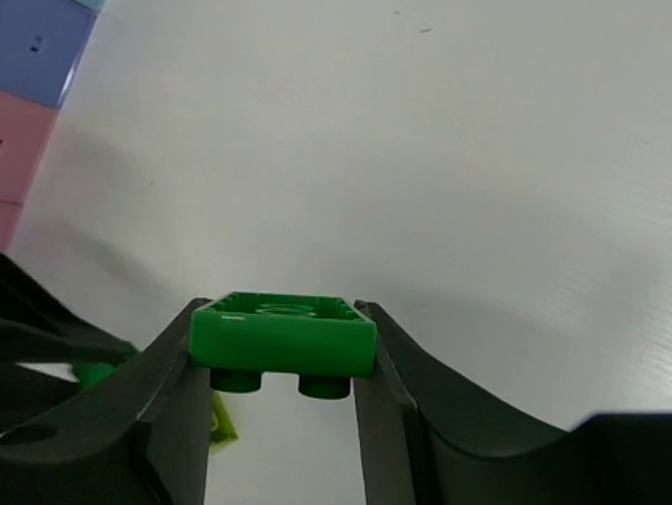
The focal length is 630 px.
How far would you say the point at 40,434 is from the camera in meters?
0.07

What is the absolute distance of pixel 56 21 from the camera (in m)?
0.40

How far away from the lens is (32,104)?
41.4 centimetres

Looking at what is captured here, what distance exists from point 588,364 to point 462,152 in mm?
115

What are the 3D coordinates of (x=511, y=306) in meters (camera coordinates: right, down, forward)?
(0.082, 0.025, 0.302)

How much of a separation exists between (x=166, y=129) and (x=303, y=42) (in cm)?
10.6

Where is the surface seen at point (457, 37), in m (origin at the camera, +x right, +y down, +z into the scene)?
(0.063, -0.111, 0.323)

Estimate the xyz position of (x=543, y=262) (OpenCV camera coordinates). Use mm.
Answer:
(96, 4, 298)

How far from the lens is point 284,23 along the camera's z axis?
1.198 feet

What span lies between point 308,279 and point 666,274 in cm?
17.1

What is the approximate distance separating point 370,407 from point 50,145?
0.40 meters

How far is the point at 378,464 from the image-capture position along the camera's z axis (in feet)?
0.35

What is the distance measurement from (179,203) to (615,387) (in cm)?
25.8

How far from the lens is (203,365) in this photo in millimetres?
108

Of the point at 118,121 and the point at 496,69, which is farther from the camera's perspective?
the point at 118,121

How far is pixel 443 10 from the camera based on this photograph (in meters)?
0.33

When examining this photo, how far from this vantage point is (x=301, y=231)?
349mm

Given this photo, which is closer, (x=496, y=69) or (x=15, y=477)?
(x=15, y=477)

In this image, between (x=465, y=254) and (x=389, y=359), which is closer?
(x=389, y=359)

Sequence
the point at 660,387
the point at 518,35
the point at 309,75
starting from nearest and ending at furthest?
the point at 660,387 < the point at 518,35 < the point at 309,75

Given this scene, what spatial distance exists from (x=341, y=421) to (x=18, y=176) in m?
0.29

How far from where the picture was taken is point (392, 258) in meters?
0.33

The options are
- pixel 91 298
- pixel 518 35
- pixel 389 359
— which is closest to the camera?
pixel 389 359
